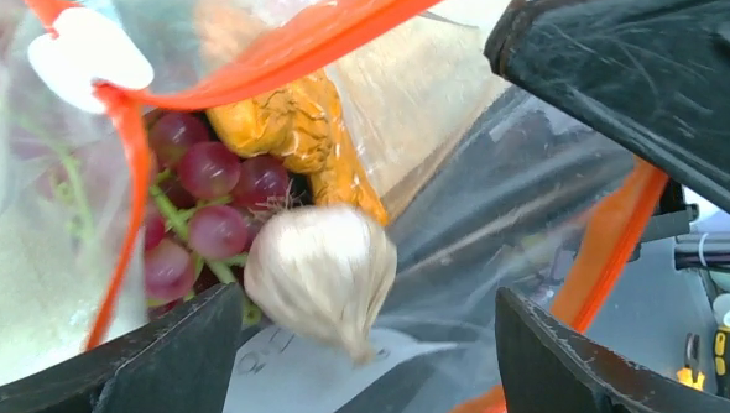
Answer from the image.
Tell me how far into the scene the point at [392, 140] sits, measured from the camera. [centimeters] 38.1 centimetres
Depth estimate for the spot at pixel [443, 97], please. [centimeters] 41.7 centimetres
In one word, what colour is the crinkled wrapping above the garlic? Orange
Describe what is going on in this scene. A gripper's dark fingers are close to a bulb of garlic at the centre of the view. Next to it are a bunch of grapes and a crinkled wrapped item, with clear plastic and bright straps or drawstrings around them. Some tools or equipment are partly visible on a grey surface at the right edge.
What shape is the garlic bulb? It is rounded and bulbous, narrowing to a point at one end.
